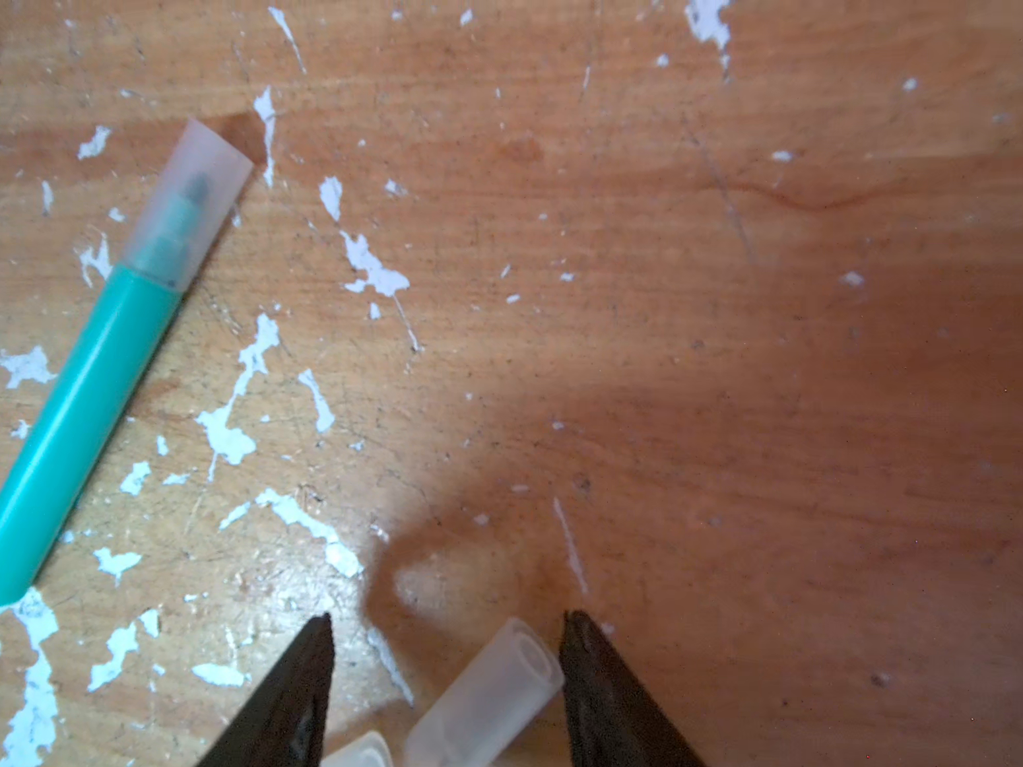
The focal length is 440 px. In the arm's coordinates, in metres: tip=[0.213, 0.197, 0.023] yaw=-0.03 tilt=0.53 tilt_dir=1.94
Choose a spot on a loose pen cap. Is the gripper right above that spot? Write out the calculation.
Loose pen cap: at (482, 700)
Spot straight below the gripper: (452, 614)
Gap right in the picture ≈ 0.008 m
Gap up in the picture ≈ -0.017 m
Picture right, in the arm's axes = (cos(yaw), sin(yaw)) = (cos(-0.03), sin(-0.03)) = (1.000, -0.030)
Picture up, in the arm's axes = (-sin(yaw), cos(yaw)) = (0.030, 1.000)
Move = gap right × picture right + gap up × picture up = 0.008 × (1.000, -0.030) + (-0.017) × (0.030, 1.000) = (0.007, -0.017) m
New position = tip + move = (0.213, 0.197) + (0.007, -0.017) = (0.220, 0.180) m
Distance to move = √(0.007² + (-0.017)²) = 0.018 m
Lined up (within 0.02 m)? 0.018 < 0.02, so yes
